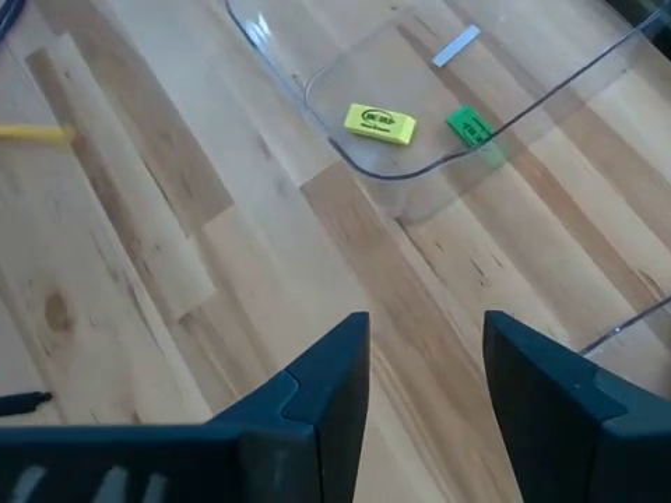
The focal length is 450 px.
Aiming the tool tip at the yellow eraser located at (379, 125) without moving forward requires 1.8 cm left and 2.6 cm up.
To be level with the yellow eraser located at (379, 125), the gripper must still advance 24.5 cm.
